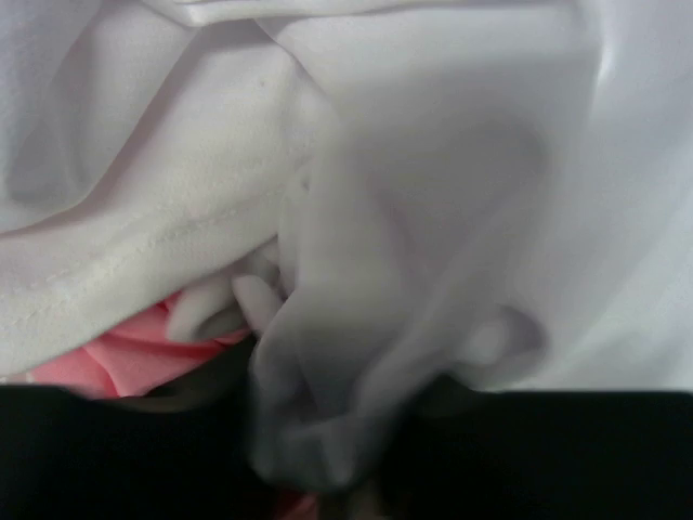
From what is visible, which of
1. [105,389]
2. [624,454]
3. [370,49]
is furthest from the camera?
[105,389]

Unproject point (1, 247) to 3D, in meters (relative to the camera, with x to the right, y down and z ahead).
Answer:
(-0.067, -0.004, 0.081)

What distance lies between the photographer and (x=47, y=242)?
3.24 inches

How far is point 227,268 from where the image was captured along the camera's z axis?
92 mm

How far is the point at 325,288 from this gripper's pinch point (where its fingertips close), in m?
0.069

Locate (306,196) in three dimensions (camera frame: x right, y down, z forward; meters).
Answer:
(-0.008, -0.014, 0.082)

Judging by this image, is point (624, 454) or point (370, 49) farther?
point (370, 49)

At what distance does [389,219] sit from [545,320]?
4.6 cm

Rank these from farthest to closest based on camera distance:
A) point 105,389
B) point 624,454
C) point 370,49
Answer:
point 105,389
point 370,49
point 624,454

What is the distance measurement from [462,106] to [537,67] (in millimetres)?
16

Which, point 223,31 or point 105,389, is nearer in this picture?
point 223,31

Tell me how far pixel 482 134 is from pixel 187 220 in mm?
59

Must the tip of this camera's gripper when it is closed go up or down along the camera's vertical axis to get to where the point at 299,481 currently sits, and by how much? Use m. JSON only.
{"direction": "down", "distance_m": 0.026}

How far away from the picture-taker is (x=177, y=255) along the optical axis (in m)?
0.083

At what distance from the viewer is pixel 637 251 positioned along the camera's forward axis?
0.310 ft

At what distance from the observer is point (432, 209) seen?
0.083 meters

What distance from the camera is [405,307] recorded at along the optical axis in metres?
0.084

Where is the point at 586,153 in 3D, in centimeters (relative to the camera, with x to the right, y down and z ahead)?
(4.9, -2.3, 8.6)

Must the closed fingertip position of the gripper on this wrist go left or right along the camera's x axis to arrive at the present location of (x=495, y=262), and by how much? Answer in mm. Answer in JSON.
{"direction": "right", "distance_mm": 37}

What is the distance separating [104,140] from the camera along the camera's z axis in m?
0.080

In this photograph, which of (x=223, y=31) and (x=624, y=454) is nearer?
(x=624, y=454)

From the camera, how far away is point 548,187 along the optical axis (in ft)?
0.279

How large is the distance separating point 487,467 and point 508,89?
7.0cm

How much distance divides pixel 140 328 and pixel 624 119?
0.115 meters

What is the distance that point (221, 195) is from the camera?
8.3cm

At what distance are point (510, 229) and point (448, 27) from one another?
0.131 feet

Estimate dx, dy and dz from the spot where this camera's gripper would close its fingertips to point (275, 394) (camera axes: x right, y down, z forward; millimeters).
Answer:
(-8, 9, -65)
